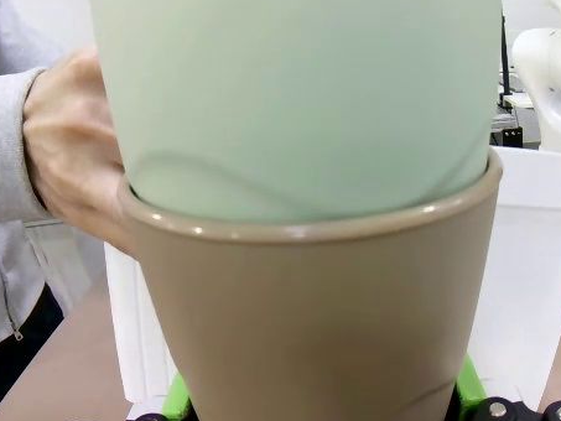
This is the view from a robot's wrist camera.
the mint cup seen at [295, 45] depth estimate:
0.058m
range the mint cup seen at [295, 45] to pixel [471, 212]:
0.040m
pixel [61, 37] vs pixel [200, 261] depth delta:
1.798m
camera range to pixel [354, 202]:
0.067m
